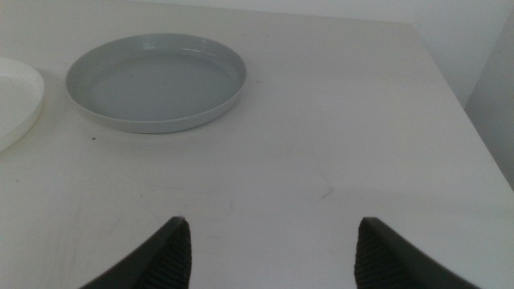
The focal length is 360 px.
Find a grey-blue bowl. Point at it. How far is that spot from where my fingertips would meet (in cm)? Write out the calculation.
Where the fingertips would meet: at (277, 240), depth ≈ 11.9 cm
Grey-blue bowl: at (157, 79), depth ≈ 41.3 cm
Forward = object depth - fingertip depth = 41.3 - 11.9 = 29.4 cm
Right of the fingertips ≈ -12.0 cm
Down from the fingertips ≈ -10.4 cm
Total distance = √(forward² + right² + down²) = √(29.4² + (-12.0)² + (-10.4)²) = 33.4 cm
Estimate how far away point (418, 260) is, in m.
0.087
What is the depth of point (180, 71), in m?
0.430
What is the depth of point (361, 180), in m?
0.316
